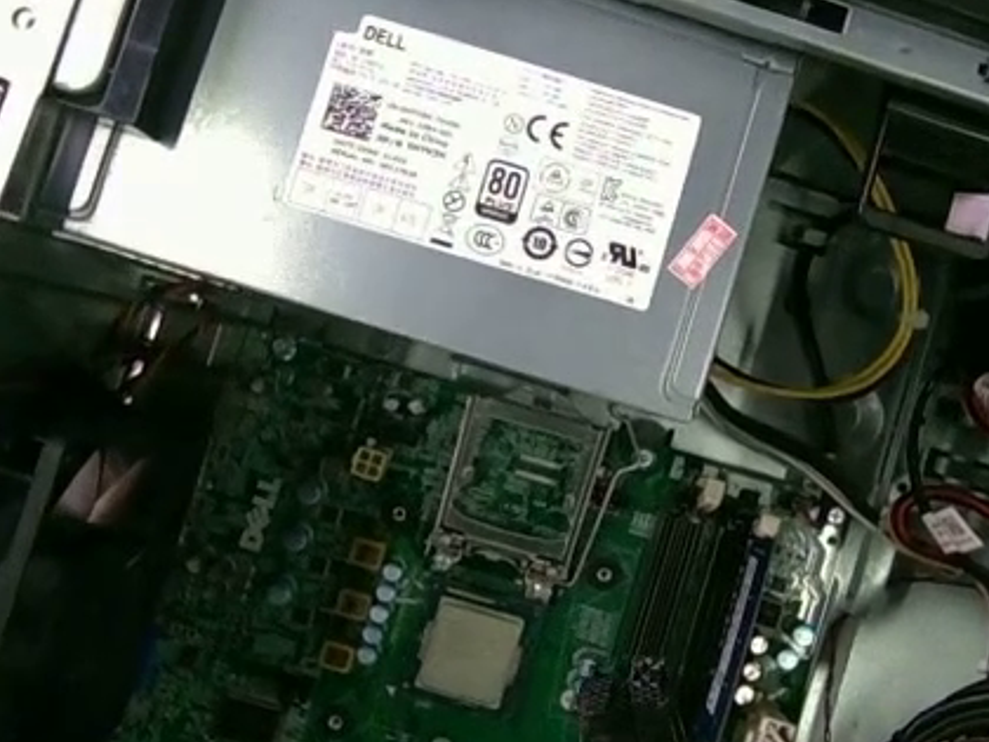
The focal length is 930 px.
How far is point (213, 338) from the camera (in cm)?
30.1
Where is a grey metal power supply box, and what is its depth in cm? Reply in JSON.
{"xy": [472, 156], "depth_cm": 19.2}
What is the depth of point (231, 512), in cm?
32.4
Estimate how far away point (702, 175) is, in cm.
19.5
